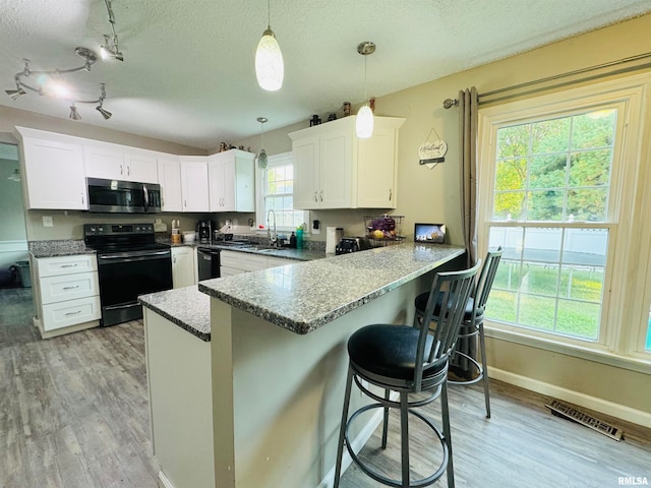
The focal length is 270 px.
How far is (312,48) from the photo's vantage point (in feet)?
6.31

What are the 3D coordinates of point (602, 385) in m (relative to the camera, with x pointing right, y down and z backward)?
(1.88, 0.96, -1.83)

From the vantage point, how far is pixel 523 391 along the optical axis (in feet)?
6.72

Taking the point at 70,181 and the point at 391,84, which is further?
the point at 70,181

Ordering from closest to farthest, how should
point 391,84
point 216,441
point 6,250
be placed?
1. point 216,441
2. point 391,84
3. point 6,250

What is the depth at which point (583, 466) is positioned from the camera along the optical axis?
144 centimetres

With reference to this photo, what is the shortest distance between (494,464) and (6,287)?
7.48 m

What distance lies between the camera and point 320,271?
118cm

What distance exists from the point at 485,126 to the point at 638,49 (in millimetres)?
838

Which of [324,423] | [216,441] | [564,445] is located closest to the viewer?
[216,441]

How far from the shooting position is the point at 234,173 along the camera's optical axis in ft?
12.6

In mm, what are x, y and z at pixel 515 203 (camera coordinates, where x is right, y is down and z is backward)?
(1489, -315, -2121)

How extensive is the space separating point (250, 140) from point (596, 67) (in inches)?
146

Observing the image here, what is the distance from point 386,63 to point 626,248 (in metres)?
2.09

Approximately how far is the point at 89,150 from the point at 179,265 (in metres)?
1.73

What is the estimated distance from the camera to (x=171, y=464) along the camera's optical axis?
1232 mm

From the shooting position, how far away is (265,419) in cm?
96

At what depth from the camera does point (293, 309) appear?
71 cm

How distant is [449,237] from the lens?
7.82ft

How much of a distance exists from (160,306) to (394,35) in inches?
83.0

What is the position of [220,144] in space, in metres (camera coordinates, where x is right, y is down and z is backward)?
(-1.72, -1.62, -4.41)

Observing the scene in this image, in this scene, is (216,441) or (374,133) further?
(374,133)

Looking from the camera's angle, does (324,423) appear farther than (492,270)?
No
